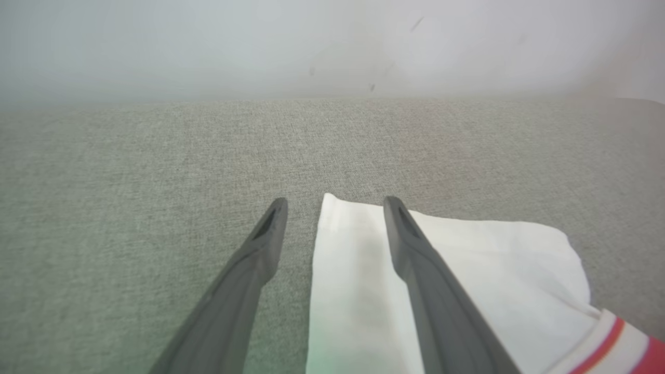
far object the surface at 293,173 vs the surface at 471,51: surface at 471,51
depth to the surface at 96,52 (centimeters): 22.0
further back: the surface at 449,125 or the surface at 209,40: surface at 209,40
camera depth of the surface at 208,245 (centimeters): 9.9
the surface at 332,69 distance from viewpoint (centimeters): 31.4
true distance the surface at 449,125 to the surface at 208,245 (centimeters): 17.6
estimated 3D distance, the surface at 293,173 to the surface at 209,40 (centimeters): 21.1
